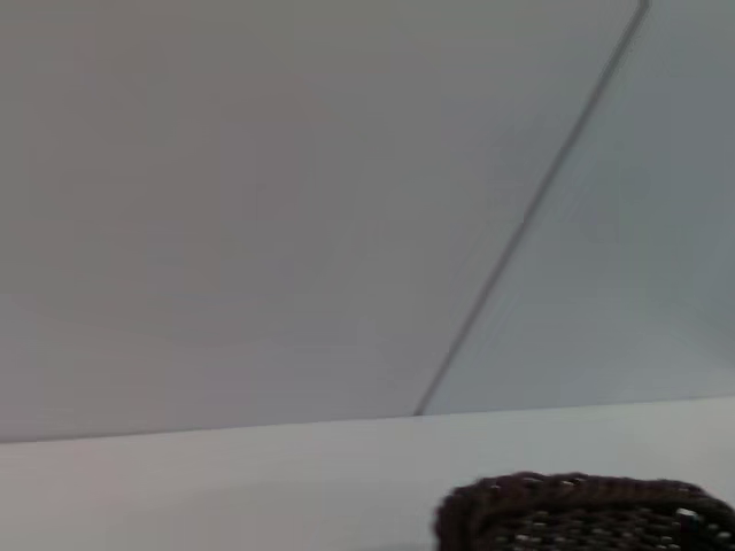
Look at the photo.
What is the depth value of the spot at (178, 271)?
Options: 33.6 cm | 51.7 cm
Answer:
33.6 cm
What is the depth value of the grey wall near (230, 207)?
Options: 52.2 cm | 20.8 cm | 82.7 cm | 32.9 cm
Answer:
32.9 cm
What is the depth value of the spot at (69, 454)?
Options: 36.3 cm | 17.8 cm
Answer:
36.3 cm
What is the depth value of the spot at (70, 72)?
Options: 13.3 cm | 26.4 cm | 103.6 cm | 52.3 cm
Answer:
26.4 cm
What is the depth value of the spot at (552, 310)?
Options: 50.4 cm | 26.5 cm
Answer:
50.4 cm
